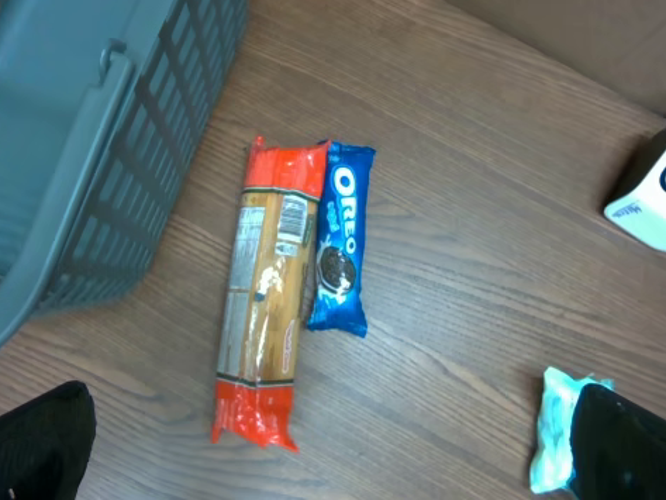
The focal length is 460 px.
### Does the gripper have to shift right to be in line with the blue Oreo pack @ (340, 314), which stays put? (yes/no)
yes

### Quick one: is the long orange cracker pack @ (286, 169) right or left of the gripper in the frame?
left

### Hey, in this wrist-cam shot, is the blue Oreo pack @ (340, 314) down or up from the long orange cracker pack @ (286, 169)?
down

